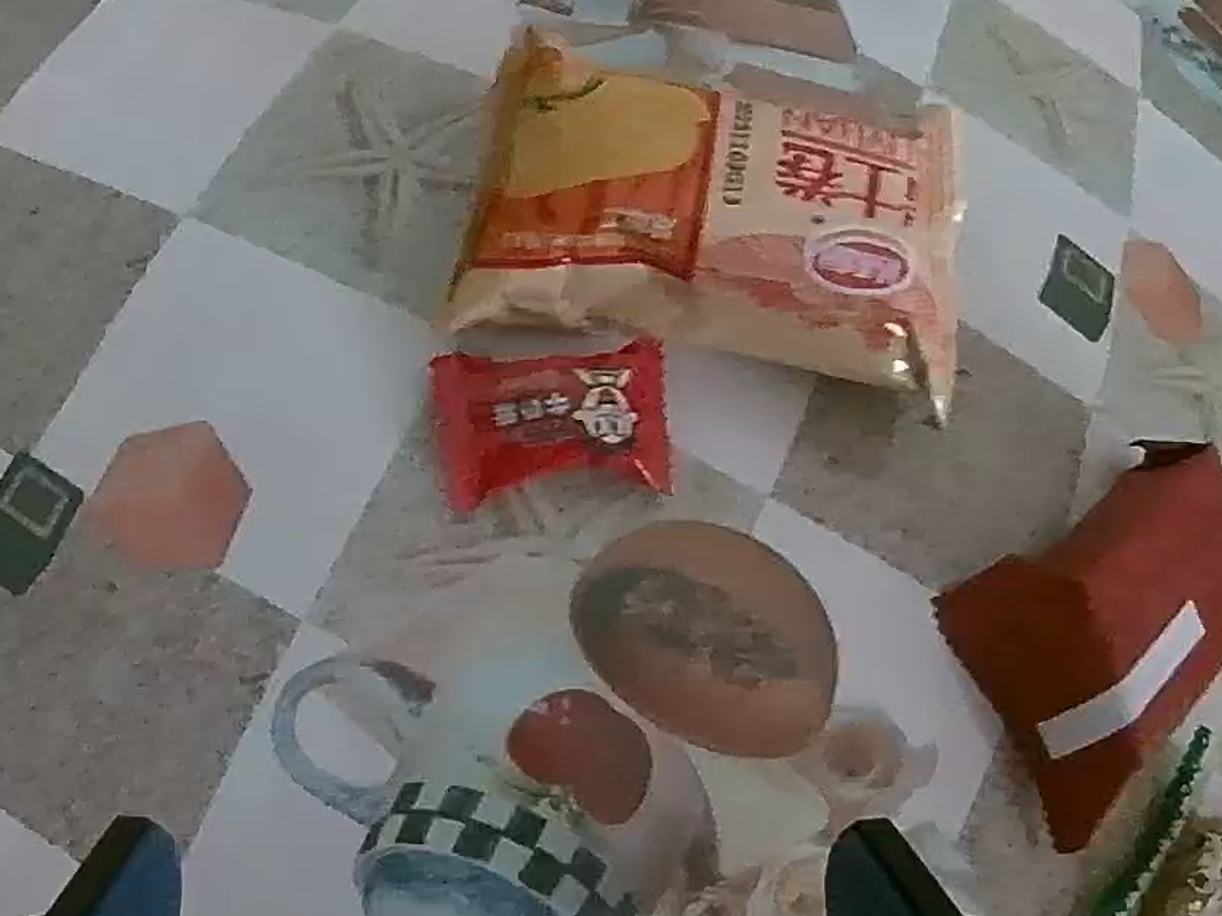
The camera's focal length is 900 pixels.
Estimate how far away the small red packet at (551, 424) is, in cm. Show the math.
Physical size ≈ 4.3 cm
Edges: (431, 433), (666, 417)
Size in the image = √((666 − 431)² + (433 − 417)²) = 236 px
Depth = focal length × physical size ÷ size in the image = 900 × 4.3 ÷ 236 = 16.4 cm
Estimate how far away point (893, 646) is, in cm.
16.4
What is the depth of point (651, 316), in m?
0.155
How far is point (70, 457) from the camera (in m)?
0.163
